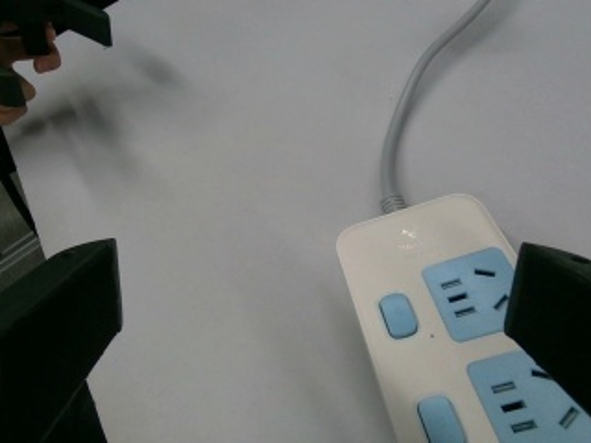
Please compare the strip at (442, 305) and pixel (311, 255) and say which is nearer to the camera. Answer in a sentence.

The closer one is the strip at (442, 305).

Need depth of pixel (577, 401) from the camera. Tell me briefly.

About 7.7 cm.

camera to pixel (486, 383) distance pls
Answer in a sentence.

Its depth is about 14.5 cm.

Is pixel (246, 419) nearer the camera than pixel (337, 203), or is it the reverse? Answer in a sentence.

It looks like pixel (246, 419) is nearer.

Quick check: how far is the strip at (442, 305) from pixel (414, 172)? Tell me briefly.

About 9.9 cm, straight-line.

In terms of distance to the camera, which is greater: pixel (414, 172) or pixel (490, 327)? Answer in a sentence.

Pixel (414, 172) is the more distant one.

